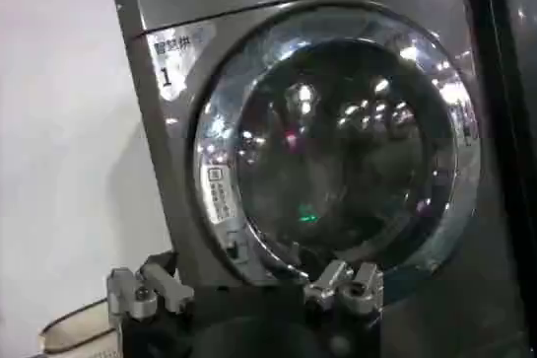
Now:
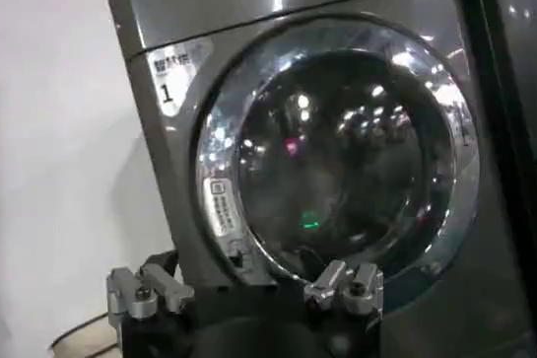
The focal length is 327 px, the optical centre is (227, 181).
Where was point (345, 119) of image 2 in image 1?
[346, 114]
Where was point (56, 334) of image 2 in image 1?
[48, 320]
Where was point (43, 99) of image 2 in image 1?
[42, 83]
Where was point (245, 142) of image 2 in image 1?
[244, 133]
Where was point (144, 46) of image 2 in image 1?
[145, 28]
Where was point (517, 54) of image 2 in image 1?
[524, 52]
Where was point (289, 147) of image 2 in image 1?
[288, 139]
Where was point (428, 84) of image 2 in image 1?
[434, 81]
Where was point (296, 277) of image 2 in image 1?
[290, 267]
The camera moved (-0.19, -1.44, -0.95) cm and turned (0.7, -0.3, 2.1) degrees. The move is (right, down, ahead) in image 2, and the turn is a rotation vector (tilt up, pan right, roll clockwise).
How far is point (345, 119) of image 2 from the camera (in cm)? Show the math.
Match in image 1: (346, 114)
Lens distortion: small
Corrected for the turn = (346, 114) rotated by (-0.7, 0.3, -2.1) degrees = (345, 114)
Parallax in y = 114 − 119 = -5 px, too small to triangulate
Depth by eye ≈ 63.8 cm
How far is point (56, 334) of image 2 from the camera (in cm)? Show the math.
Match in image 1: (48, 320)
Lens distortion: small
Corrected for the turn = (48, 320) rotated by (-0.7, 0.3, -2.1) degrees = (55, 331)
Parallax in y = 331 − 334 = -3 px, too small to triangulate
Depth by eye ≈ 122.1 cm
